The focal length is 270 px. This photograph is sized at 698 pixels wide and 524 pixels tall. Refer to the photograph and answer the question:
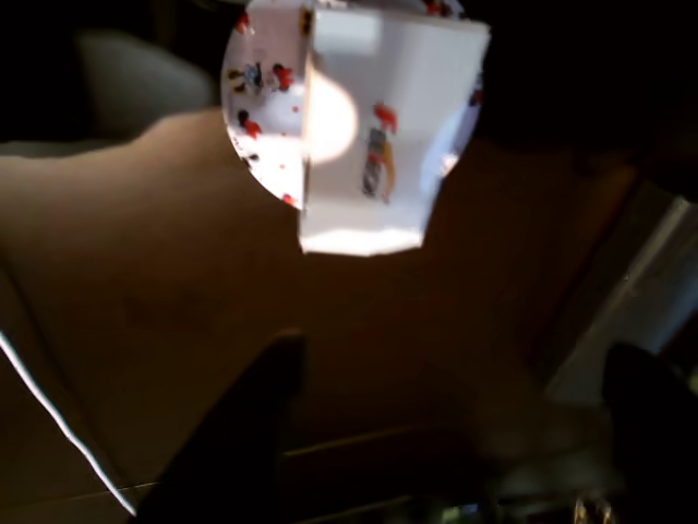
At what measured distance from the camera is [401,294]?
0.603ft

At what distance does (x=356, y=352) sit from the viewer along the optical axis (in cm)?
20.6

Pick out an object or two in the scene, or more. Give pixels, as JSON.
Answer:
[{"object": "disc", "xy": [254, 87]}]

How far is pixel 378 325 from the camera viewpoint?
19.5cm

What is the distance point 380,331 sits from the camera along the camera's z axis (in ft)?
0.647

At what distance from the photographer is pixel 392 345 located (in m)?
0.202
